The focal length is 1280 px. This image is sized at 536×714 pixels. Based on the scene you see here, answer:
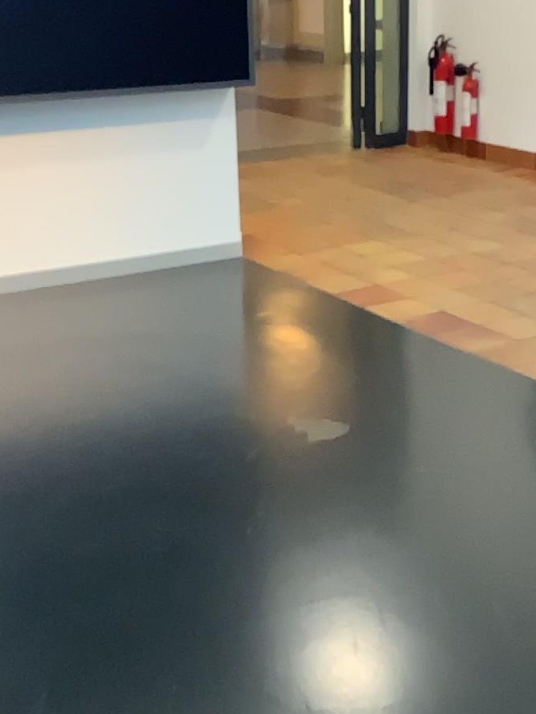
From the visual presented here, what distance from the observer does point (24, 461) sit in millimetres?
3895

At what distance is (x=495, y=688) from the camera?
8.77ft

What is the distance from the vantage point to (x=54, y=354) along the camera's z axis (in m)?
4.80

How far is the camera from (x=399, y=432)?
4.04m

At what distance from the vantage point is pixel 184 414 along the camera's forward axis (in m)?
4.21

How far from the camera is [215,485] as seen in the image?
3.69 metres

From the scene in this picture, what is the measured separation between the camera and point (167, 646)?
288 cm

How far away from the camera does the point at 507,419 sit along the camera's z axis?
4.11 m

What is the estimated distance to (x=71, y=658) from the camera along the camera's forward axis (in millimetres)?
2844
